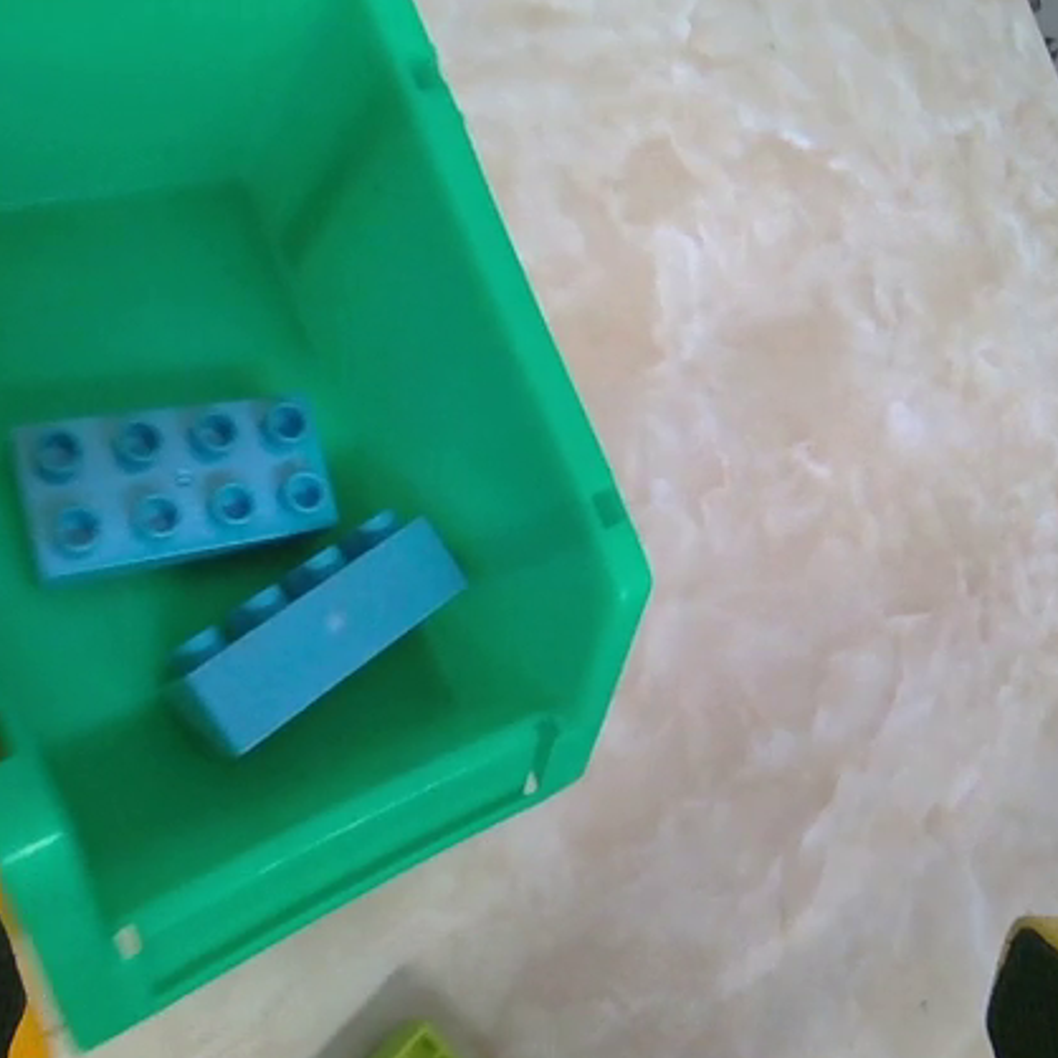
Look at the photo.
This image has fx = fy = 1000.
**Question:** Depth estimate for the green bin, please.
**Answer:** 22.1 centimetres or so.

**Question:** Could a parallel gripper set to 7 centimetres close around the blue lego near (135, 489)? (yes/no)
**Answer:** yes

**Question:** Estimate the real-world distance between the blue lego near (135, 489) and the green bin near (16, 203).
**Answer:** It comes to 7.6 centimetres.

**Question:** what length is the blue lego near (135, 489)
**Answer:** 6.3 centimetres or so.

